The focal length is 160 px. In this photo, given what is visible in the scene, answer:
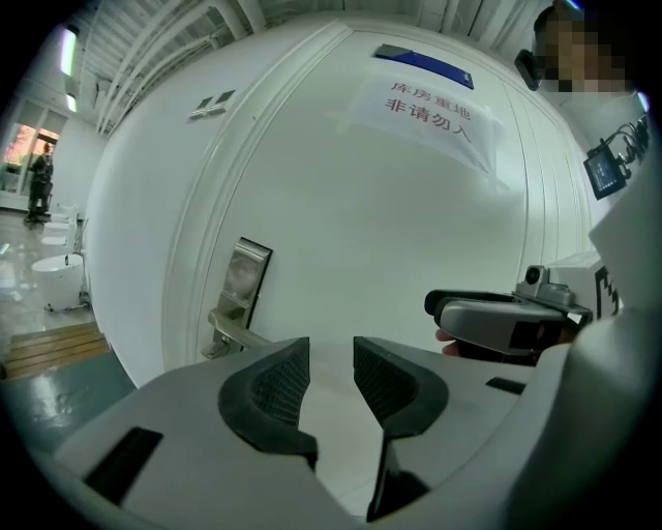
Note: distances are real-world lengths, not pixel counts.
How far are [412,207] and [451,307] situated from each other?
17.6 centimetres

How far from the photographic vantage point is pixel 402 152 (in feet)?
0.701

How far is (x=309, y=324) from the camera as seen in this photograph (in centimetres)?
23.7

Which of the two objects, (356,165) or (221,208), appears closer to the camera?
(356,165)

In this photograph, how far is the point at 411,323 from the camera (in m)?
0.214

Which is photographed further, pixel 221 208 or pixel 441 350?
pixel 221 208

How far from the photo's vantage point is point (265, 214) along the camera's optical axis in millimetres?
248

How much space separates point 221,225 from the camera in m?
0.260

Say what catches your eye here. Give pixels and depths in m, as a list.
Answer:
- lock plate (245, 282): 0.240 m

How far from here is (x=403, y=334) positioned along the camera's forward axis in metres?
0.215

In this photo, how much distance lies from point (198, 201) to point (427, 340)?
48.7 cm

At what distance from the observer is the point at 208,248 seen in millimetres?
260

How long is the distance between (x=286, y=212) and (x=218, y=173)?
179mm

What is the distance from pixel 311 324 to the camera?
0.776ft

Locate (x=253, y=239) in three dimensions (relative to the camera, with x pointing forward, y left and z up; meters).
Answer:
(0.251, 0.131, 0.041)

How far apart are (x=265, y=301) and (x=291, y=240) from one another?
0.112 metres

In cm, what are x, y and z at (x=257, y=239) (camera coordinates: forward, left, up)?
(25.0, 12.5, 4.1)

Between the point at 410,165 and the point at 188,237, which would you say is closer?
the point at 410,165
